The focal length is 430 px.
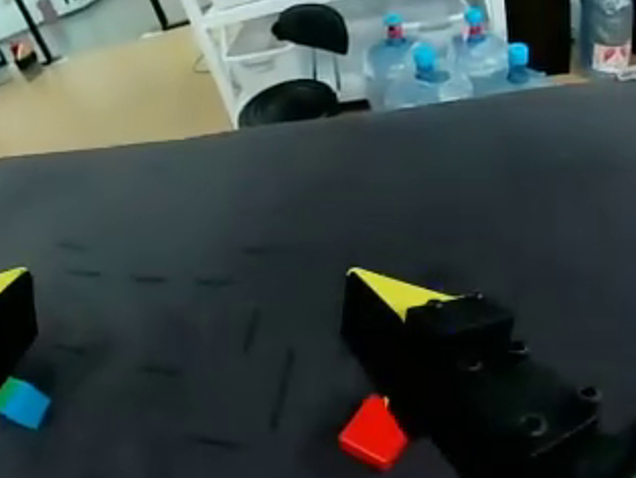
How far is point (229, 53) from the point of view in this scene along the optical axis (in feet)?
5.079

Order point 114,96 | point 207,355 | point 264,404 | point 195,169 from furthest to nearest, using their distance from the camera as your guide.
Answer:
point 114,96 → point 195,169 → point 207,355 → point 264,404

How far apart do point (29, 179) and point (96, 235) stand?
9.10 inches

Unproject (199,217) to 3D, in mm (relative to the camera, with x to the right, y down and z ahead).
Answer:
(-111, -19, 395)

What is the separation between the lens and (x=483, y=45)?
1145mm

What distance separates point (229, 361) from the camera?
0.289 m

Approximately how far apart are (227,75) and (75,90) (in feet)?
6.285

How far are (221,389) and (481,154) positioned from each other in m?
0.287

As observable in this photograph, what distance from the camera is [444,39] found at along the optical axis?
120.7 centimetres

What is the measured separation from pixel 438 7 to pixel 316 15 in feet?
2.239

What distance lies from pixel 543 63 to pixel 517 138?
5.008 feet

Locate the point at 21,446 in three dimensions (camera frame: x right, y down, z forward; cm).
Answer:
(-20.4, 18.1, 24.7)

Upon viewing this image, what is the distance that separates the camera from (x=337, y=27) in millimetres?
1081

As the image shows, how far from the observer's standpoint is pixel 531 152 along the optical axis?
355mm

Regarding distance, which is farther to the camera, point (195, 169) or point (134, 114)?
point (134, 114)

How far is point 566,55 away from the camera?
1494mm

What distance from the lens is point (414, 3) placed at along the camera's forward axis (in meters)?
1.479

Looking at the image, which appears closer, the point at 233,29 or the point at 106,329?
the point at 106,329

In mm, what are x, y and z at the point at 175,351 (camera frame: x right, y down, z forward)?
(-99, 87, 300)

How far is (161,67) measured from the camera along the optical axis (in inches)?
103.46

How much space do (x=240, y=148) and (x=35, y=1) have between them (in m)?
4.146

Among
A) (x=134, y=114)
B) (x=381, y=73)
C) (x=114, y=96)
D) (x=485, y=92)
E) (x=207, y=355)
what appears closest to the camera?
(x=207, y=355)

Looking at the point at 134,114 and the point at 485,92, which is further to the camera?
the point at 134,114
